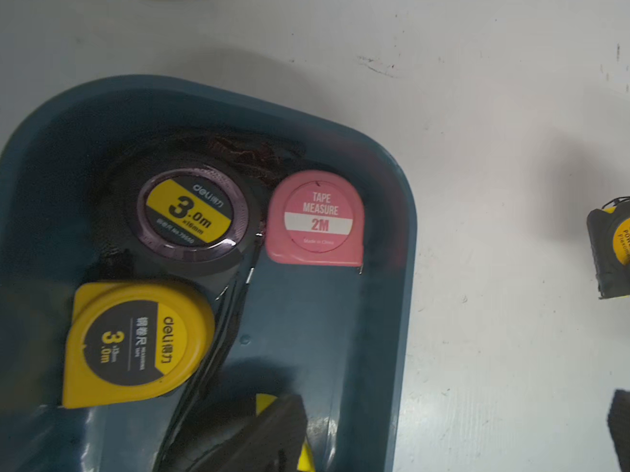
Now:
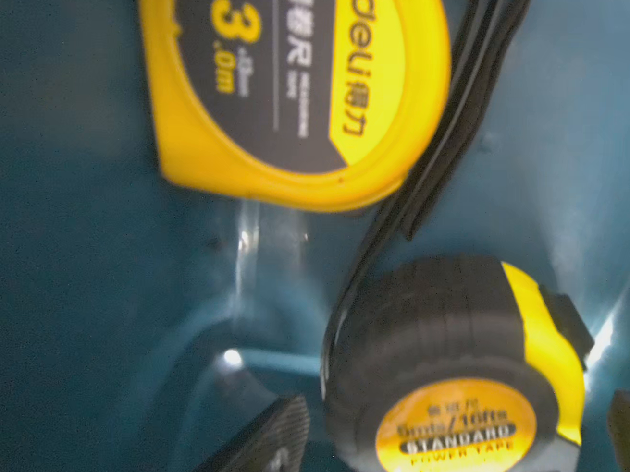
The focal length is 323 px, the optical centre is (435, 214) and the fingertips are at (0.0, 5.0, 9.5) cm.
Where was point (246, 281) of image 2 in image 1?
[94, 460]
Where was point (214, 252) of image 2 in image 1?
[74, 445]
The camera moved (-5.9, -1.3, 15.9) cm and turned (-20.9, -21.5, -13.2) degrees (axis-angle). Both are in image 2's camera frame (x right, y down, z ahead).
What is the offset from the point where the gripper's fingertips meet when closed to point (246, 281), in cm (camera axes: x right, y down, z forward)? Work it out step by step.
Same point in image 1: (94, 460)
Lens distortion: small, but non-square pixels can throw off triangulation
Depth by eye ≈ 10.5 cm
Right of the camera ≈ -6.2 cm
Down from the camera ≈ 2.0 cm
From the fingertips = (right, down, depth) − fingertips = (-6.2, 2.0, 10.5) − (0.0, 5.0, 9.5) = (-6.2, -3.0, 1.0) cm
Is that point where the fingertips would close? no
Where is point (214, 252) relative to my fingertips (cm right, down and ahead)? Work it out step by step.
Same point in image 1: (74, 445)
Lens distortion: small
Without the rotation = (74, 445) rotated by (20.9, 21.5, 13.2) degrees = (278, 220)
Shift in x = 278 − 214 = 64 px
Pixels from centre = 278 − 435 = -157 px
Depth = (focal length × move right − pixels from centre × move ahead) ÷ shift = (323 × (-5.9) − (-157) × 15.9) ÷ 64 = (-1905.7 − (-2496.3)) ÷ 64 = 590.6 ÷ 64 = 9.2 cm
Right of the camera = (x − centre x) × depth ÷ focal length = (214 − 435) × 9.2 ÷ 323 = -6.3 cm
Down from the camera = (y − centre y) × depth ÷ focal length = (252 − 214) × 9.2 ÷ 323 = 1.1 cm
From the fingertips = (right, down, depth) − fingertips = (-6.3, 1.1, 9.2) − (0.0, 5.0, 9.5) = (-6.3, -3.9, -0.3) cm
Is that point where the fingertips would close? no
